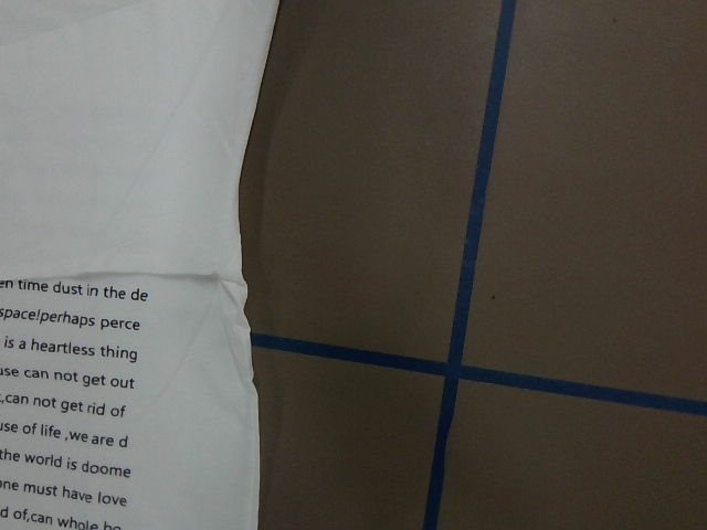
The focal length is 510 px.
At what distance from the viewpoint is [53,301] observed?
0.394 metres

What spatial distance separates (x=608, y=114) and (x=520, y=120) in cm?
6.1

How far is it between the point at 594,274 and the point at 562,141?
0.320 feet

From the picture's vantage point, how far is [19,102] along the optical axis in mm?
399

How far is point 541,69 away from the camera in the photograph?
1.205 feet

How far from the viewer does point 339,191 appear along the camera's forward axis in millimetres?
379

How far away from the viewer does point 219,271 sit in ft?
1.237

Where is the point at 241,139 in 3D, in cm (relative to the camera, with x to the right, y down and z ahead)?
(-8.5, -9.2, 38.1)

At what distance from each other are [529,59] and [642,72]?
7.9cm

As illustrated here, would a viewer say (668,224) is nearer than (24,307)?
Yes

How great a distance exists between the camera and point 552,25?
1.204 ft

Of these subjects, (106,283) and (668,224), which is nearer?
(668,224)

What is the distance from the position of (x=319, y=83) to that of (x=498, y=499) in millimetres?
331

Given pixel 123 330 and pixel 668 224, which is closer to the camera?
pixel 668 224

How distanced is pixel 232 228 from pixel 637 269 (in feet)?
0.961

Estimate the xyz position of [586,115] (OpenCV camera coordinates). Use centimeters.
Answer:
(16.5, -10.6, 36.4)

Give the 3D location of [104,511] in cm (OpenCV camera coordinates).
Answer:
(-19.1, 19.0, 38.8)

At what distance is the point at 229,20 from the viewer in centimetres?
38.5

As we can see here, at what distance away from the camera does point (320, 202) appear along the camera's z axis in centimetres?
38.0

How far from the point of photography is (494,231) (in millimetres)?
369

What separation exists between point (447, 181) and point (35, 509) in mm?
402
